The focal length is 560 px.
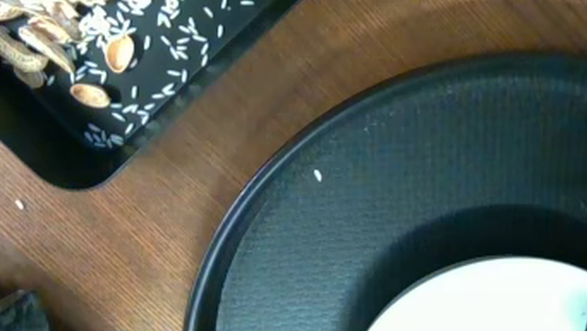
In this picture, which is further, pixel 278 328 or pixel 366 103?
pixel 278 328

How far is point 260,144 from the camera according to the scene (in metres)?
0.310

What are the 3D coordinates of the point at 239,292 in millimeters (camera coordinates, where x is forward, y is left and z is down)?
(332, 31, 73)

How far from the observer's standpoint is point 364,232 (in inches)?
12.57

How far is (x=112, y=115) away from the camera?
30.6 centimetres

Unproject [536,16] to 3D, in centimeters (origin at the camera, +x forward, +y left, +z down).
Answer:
(28.5, -13.0, -7.9)

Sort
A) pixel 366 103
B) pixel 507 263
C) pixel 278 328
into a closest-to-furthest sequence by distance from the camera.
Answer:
pixel 366 103, pixel 507 263, pixel 278 328

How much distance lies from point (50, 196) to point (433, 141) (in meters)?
0.216

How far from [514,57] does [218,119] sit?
161mm

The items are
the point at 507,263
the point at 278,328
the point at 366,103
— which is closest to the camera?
the point at 366,103

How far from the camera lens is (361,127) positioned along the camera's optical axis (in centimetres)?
30.0

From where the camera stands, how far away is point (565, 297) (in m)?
0.322

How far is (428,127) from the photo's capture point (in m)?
0.300

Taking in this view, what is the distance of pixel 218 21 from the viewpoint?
289 millimetres

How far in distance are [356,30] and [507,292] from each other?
174 millimetres

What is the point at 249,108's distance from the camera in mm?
304

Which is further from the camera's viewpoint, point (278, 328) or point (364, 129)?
point (278, 328)

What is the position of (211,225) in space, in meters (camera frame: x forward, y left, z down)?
(0.324, 0.046, 0.034)

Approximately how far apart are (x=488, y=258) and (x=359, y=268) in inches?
2.92

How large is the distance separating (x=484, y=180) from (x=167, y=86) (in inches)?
7.17

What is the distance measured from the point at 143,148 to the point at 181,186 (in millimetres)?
38

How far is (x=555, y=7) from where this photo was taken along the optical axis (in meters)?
0.283

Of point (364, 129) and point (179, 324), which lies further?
point (179, 324)
